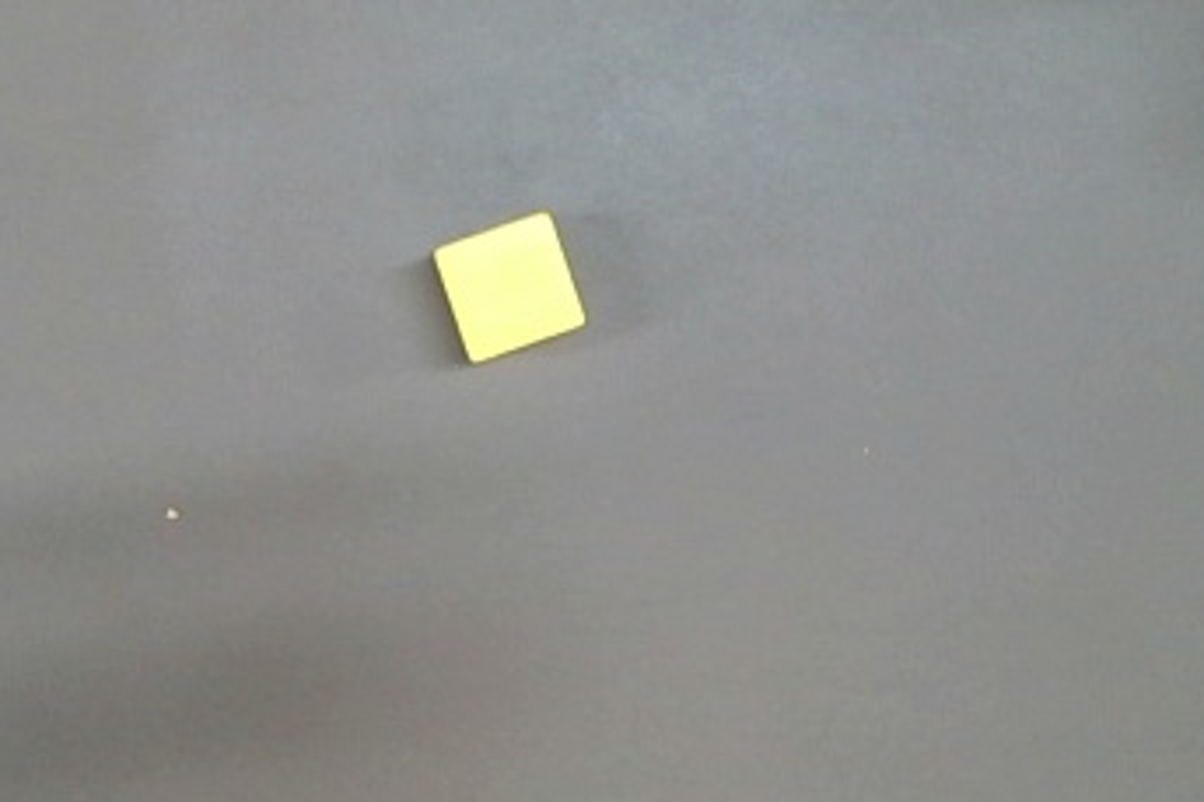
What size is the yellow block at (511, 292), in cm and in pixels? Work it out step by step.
True size ~ 5.0 cm
Endpoints: (490, 229), (530, 345)
Size in the image = sqrt((530 - 490)**2 + (345 - 229)**2) = 123 px
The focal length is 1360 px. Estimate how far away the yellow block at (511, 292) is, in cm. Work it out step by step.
Distance = focal length * true size / size in the image = 1360 * 5.0 / 123 = 55.3 cm
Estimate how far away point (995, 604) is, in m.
0.61
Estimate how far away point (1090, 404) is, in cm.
59.4
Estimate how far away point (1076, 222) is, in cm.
58.4
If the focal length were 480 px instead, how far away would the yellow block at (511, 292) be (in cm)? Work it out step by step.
Distance = focal length * true size / size in the image = 480 * 5.0 / 123 = 19.5 cm
